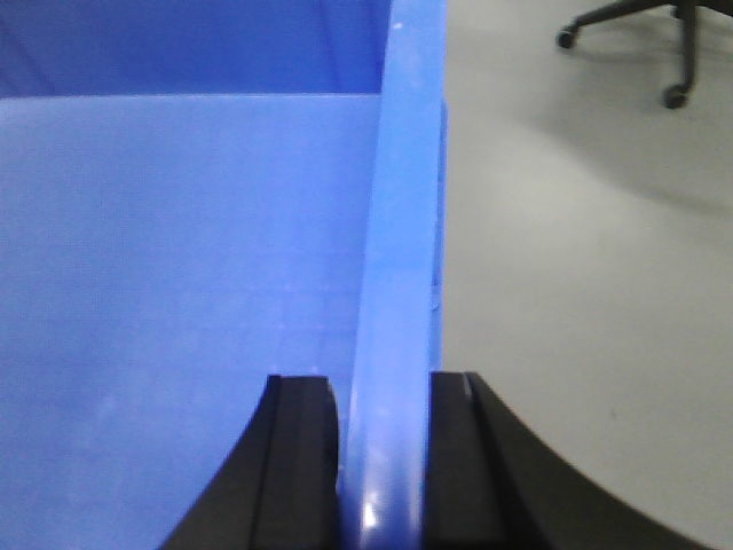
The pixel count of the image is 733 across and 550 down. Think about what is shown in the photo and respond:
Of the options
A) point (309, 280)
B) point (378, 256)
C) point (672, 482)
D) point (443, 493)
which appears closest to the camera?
point (443, 493)

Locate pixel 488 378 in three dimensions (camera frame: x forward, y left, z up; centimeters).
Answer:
(100.0, -21.8, -21.7)

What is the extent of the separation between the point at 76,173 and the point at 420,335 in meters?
0.289

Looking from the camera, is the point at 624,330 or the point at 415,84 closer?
the point at 415,84

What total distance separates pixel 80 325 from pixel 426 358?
0.235 metres

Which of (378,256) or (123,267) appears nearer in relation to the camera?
(378,256)

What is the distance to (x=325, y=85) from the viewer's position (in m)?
0.341

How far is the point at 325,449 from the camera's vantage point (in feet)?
0.303

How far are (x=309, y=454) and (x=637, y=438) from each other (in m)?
1.050

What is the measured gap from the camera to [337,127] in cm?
34.7

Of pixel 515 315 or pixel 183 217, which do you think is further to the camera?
pixel 515 315

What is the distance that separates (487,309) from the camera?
42.75 inches

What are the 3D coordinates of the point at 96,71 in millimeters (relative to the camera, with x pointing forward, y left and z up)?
(351, 165, 114)

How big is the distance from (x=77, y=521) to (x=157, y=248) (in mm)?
138

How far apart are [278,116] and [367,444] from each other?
27.0 cm

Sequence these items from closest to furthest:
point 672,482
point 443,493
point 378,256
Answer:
point 443,493, point 378,256, point 672,482

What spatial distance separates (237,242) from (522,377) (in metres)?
0.840

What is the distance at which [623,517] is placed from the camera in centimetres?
6.8

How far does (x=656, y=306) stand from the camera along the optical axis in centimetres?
104.9

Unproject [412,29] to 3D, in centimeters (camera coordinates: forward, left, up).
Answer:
(20.0, -1.7, 8.0)

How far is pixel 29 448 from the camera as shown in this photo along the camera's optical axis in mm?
276

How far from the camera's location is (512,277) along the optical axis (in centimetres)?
108.4

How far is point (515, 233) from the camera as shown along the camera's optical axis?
3.574 ft
